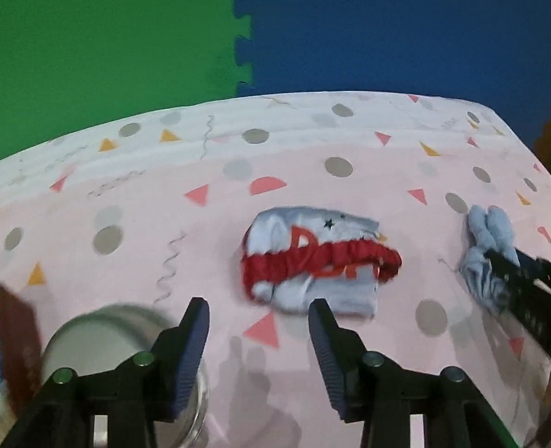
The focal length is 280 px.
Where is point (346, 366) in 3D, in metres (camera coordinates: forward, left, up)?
(0.077, -0.022, -0.044)

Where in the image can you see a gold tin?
[16, 338]

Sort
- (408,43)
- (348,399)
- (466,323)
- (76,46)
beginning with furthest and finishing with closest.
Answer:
(408,43) > (76,46) > (466,323) > (348,399)

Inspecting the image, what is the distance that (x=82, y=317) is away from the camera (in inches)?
5.64

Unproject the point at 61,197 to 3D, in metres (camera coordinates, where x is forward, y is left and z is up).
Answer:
(0.253, 0.243, 0.031)

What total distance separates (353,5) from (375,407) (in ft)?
1.475

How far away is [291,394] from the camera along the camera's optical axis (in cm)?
16.1

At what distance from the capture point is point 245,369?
170 mm

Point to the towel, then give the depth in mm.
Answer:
(483,276), 202 mm

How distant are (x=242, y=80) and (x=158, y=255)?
0.291 m

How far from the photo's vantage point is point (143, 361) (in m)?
0.072

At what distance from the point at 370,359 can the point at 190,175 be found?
25.0 cm

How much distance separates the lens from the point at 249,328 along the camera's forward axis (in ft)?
0.617

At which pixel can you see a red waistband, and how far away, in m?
(318, 265), 0.199 m

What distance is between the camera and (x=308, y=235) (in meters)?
0.208

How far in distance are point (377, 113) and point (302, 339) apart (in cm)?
33.9

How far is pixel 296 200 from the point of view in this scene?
265mm

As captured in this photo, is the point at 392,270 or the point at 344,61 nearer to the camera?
the point at 392,270

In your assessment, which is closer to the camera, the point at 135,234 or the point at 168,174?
the point at 135,234

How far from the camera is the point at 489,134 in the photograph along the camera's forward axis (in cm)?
40.3

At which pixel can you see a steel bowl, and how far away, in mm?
(115,352), 132 mm
